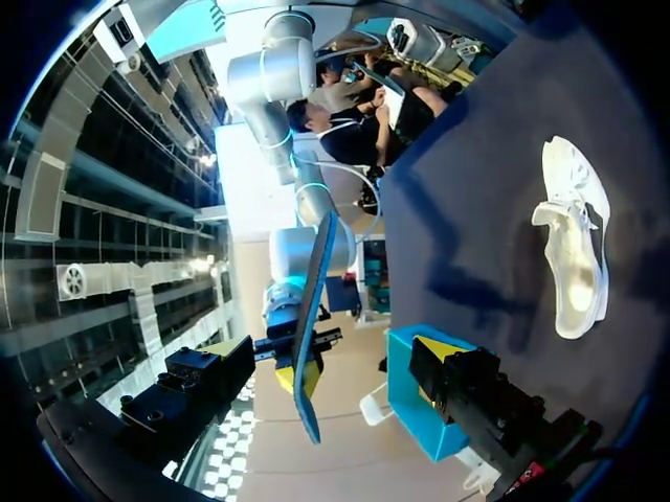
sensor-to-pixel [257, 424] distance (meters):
1.81
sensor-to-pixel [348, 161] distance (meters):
1.31
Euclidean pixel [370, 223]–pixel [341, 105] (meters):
1.22
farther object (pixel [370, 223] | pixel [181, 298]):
pixel [181, 298]
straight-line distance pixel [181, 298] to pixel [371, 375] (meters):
5.11
